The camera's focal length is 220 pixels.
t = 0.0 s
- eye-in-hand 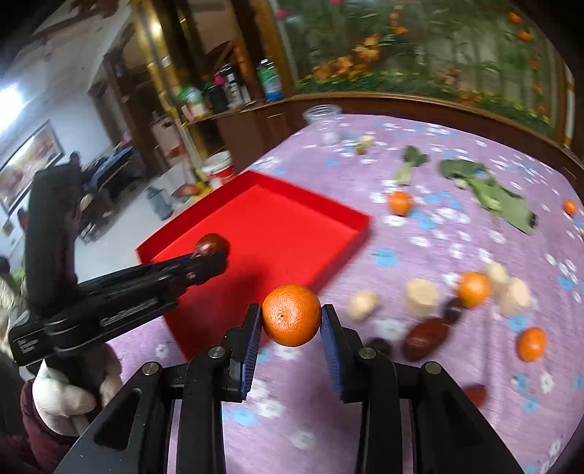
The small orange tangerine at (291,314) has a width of 30 mm.
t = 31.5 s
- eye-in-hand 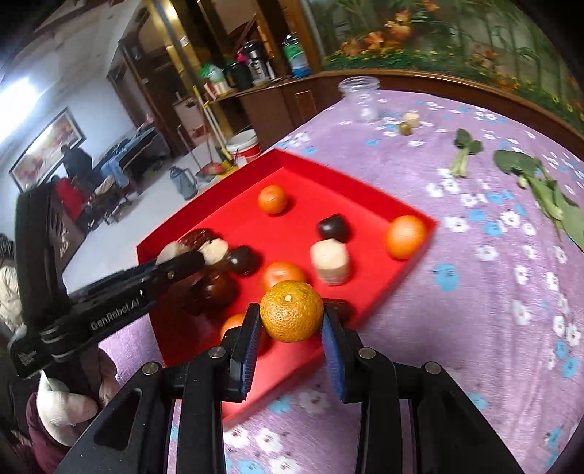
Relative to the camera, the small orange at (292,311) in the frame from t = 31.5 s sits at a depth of 104 mm.
